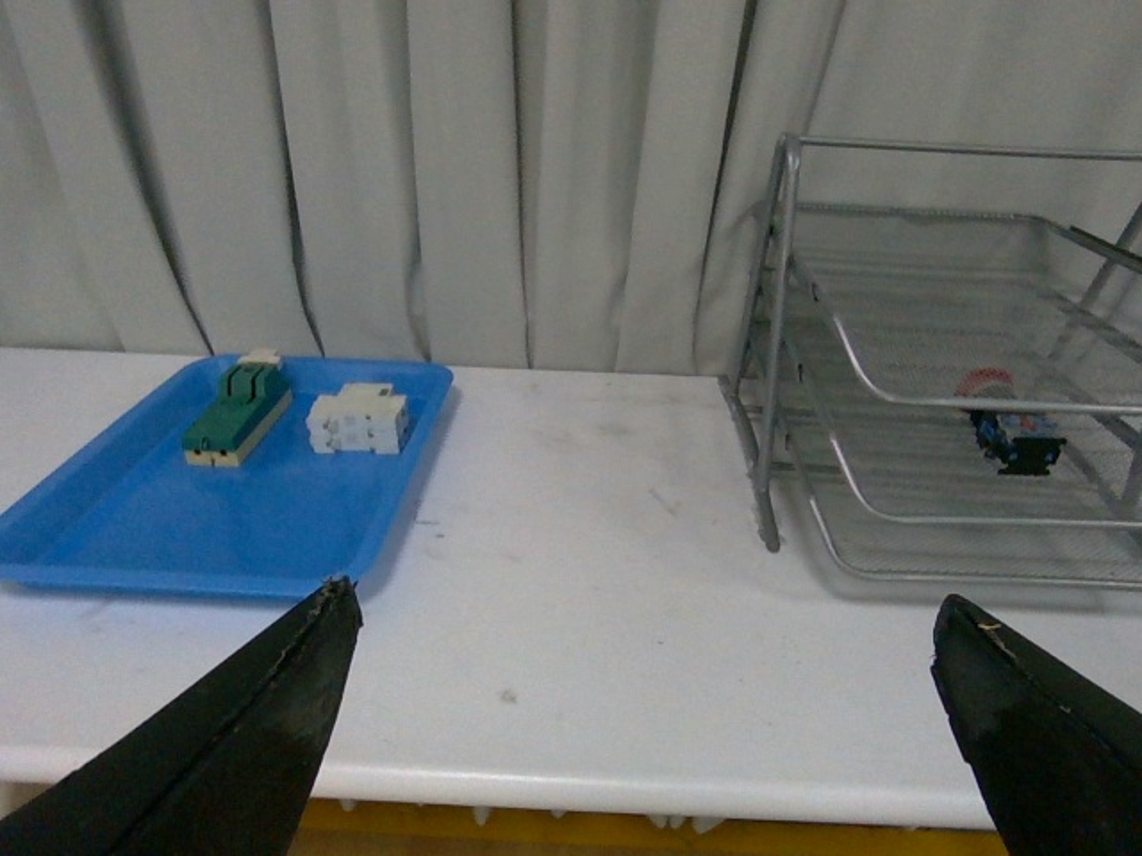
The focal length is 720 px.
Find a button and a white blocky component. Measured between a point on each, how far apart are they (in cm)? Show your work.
Button: at (1012, 434), depth ≈ 50.5 cm
White blocky component: at (361, 421), depth ≈ 58.2 cm
Gap in the image plane ≈ 48.7 cm
Depth gap = 58.2 − 50.5 = 7.7 cm
Distance = √(gap in the image plane² + depth gap²) = √(48.7² + 7.7²) = 49.3 cm
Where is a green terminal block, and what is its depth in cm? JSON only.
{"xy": [238, 414], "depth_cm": 59.7}
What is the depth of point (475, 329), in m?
0.736
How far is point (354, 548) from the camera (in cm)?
50.7
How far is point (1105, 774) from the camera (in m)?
0.070
